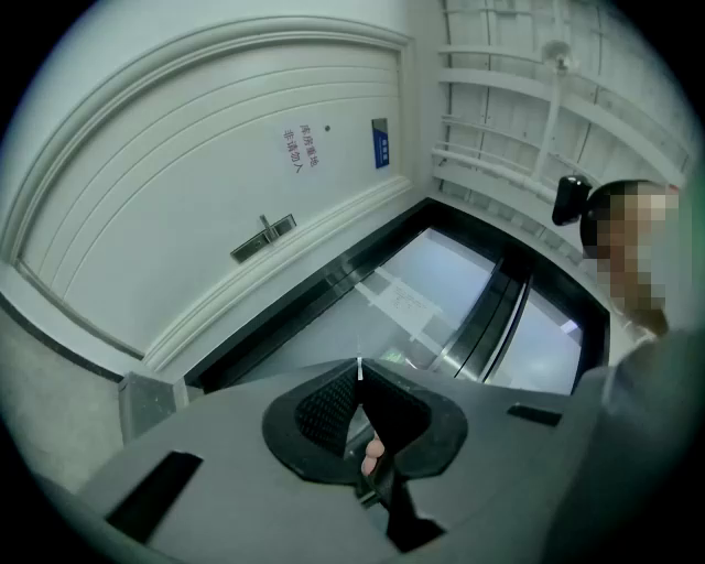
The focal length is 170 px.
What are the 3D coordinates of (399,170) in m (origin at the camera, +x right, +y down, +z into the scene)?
(0.314, -0.782, 1.029)

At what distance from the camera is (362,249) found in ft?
3.62

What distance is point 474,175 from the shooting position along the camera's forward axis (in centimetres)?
112.5

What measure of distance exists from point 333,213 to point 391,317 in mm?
670

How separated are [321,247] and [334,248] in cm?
10.3

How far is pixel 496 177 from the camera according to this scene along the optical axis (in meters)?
1.01

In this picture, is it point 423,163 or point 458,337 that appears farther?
point 423,163

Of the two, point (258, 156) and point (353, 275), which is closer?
point (258, 156)

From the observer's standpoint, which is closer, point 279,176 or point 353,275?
point 279,176

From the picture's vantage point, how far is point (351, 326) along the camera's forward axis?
923mm

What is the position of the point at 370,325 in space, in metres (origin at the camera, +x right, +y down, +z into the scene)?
(0.089, 0.254, 0.914)

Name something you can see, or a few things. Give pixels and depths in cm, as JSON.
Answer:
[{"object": "blue plaque", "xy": [380, 144], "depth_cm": 80.2}, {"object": "key", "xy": [359, 369], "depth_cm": 10.0}]

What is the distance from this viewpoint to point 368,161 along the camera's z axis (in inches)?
32.74

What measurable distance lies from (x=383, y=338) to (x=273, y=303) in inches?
25.78

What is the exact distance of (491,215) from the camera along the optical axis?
4.061 feet

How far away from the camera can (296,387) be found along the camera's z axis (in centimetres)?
6.9

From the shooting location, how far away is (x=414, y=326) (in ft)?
2.90

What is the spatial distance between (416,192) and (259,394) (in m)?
1.57
